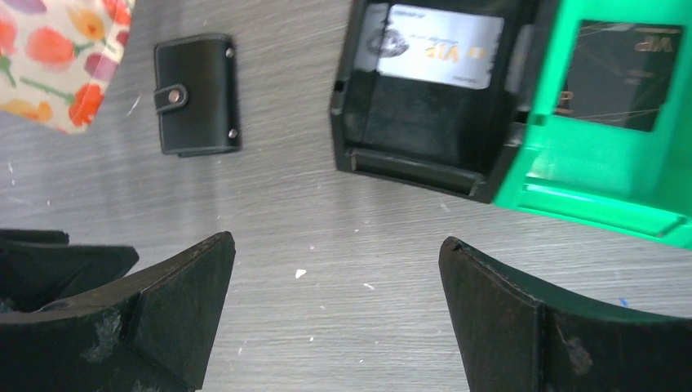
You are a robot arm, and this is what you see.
Q1. When you look at this photo, can you tell me which of the two, the black bin located at (408, 163) or the spot at (339, 20), is positioned farther away from the camera that took it?
A1. the spot at (339, 20)

Q2. Between the spot at (216, 42) and the green bin located at (587, 155), which is further from where the shot was taken?
A2. the spot at (216, 42)

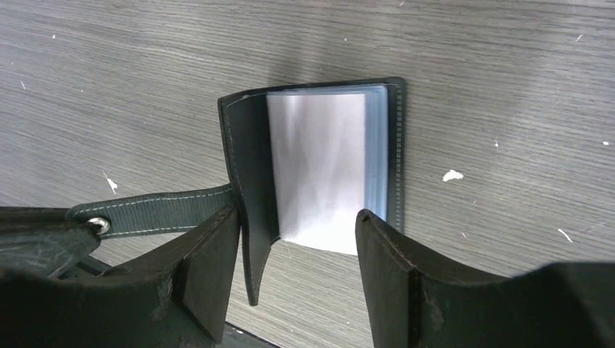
Q3. When you look at this photo, can you tell me which of the two, the spot at (267, 333) or the spot at (166, 298), is positioned farther away from the camera that took it?
A3. the spot at (267, 333)

Q4. Between the grey wood-grain desk located at (109, 87) and the pale whitish-grey credit card located at (316, 159), which is further from where the shot was taken?
A4. the grey wood-grain desk

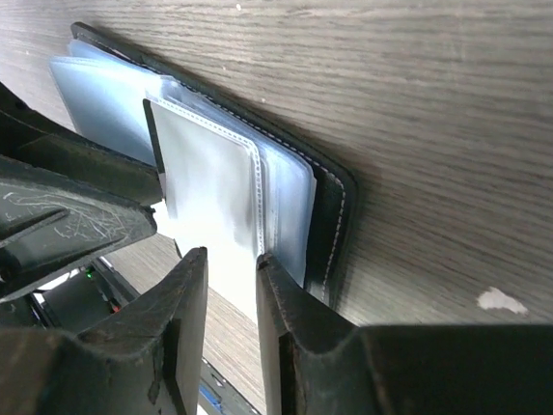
Q5. When you look at this photo, can you tell me which of the two, the spot at (32, 249) or the spot at (412, 407), is positioned farther away from the camera that took it?
A5. the spot at (32, 249)

Q6. Between the spot at (192, 287) and the whitish-grey credit card located at (207, 179), which is further from where the shot was taken?
A6. the whitish-grey credit card located at (207, 179)

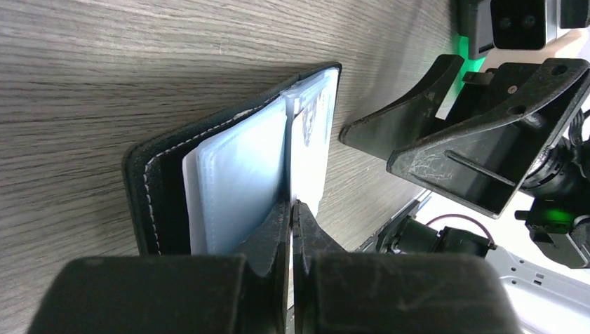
Q7. When you look at this photo, can you tell me which of the two, the spot at (306, 163) or the spot at (92, 43), is positioned farther away from the camera that took it?
A7. the spot at (306, 163)

Q8. Between the pale card located at (313, 147) and the spot at (474, 43), which is further from where the shot was taken?
A8. the spot at (474, 43)

